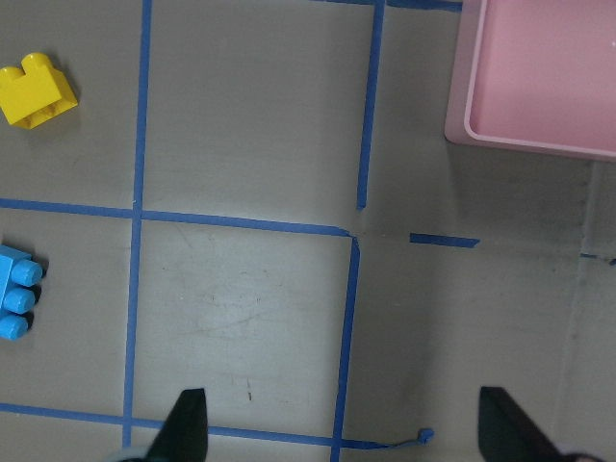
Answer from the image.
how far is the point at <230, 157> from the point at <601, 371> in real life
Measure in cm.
46.4 centimetres.
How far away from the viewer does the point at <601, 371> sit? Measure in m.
0.485 metres.
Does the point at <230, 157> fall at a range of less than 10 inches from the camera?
Nope.
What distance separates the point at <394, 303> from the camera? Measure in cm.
48.4 centimetres.
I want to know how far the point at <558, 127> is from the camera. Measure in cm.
45.5 centimetres.
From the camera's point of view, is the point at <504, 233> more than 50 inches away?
Nope.
